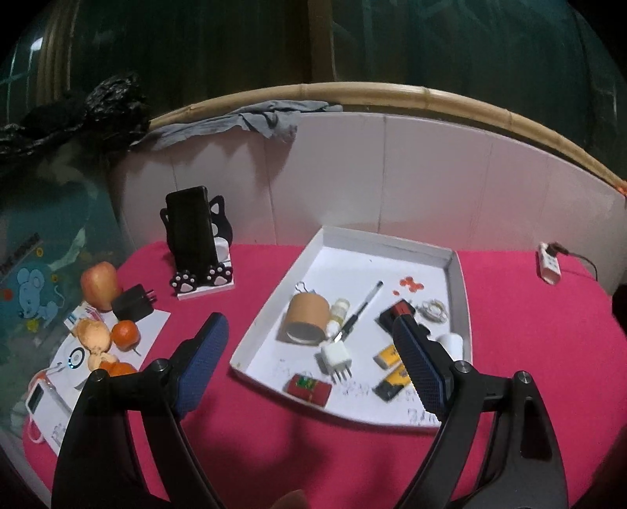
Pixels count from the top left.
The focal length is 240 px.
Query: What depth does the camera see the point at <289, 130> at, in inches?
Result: About 12.9 inches.
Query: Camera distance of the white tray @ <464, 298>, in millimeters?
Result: Its depth is about 281 millimeters.
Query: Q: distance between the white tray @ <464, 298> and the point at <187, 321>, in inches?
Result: Estimated: 15.5 inches.
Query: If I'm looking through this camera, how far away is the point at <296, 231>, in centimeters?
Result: 45.0 centimeters, roughly.
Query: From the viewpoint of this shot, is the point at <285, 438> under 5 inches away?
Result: No
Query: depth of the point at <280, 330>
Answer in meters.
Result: 0.303 meters or so.
